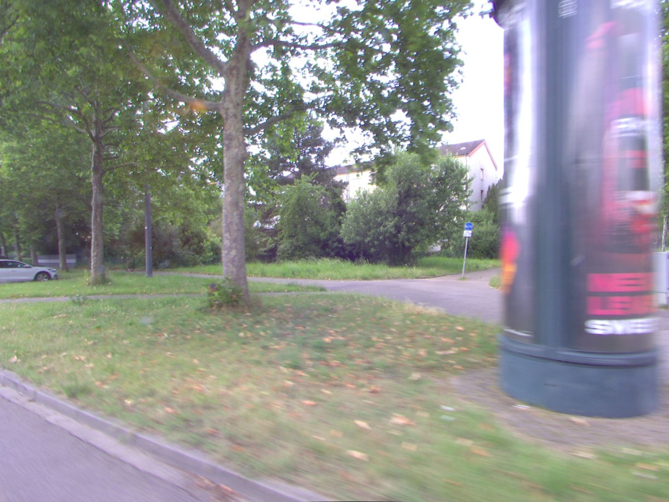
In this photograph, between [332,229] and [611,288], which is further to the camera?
[332,229]

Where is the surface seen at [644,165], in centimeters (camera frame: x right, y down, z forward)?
(277, -74, 356)

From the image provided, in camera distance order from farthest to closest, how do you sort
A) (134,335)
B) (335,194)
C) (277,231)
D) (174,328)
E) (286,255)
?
(277,231)
(335,194)
(286,255)
(174,328)
(134,335)

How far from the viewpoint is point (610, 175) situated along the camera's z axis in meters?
3.57

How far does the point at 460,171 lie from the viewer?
28415mm

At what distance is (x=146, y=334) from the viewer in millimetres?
7113

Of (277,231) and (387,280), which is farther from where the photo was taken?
(277,231)

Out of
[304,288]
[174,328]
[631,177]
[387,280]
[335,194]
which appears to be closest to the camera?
[631,177]

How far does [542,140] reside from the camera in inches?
152

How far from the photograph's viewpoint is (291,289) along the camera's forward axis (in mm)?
15984

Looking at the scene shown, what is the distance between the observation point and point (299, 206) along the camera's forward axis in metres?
32.2

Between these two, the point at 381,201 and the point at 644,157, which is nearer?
the point at 644,157

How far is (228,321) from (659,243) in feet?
22.8

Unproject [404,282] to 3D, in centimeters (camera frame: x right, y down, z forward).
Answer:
(339, 145, 1967)

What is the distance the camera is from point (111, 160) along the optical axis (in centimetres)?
1869

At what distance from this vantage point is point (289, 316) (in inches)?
345

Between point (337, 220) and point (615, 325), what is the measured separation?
1220 inches

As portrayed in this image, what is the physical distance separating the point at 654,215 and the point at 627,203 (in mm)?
353

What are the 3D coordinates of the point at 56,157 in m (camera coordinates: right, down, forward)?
(-15.88, -5.15, 24.36)

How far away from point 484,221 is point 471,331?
39316 mm

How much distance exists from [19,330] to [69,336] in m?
1.46

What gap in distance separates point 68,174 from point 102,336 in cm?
2141

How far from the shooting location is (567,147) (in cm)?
367
